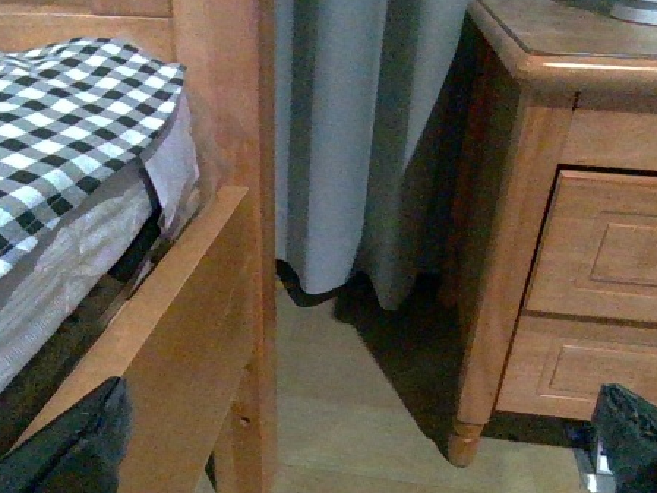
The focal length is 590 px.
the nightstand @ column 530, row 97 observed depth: 18.1 inches
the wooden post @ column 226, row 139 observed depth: 17.0 inches
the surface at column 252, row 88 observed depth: 16.2 inches
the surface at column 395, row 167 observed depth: 33.3 inches
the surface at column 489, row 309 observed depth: 22.0 inches
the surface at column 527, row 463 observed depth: 27.9 inches
